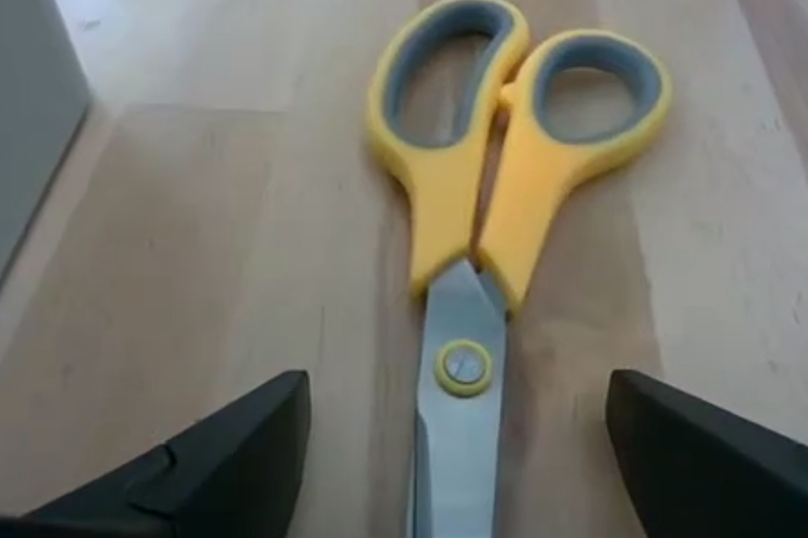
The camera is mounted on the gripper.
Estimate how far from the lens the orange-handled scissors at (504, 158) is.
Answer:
Approximately 0.128 metres.
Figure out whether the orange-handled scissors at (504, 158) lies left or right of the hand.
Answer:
Right.
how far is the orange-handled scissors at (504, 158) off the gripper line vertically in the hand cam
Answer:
Up 0.039 metres.
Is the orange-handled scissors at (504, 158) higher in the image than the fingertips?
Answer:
Yes.
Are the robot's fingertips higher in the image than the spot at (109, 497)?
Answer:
Yes.
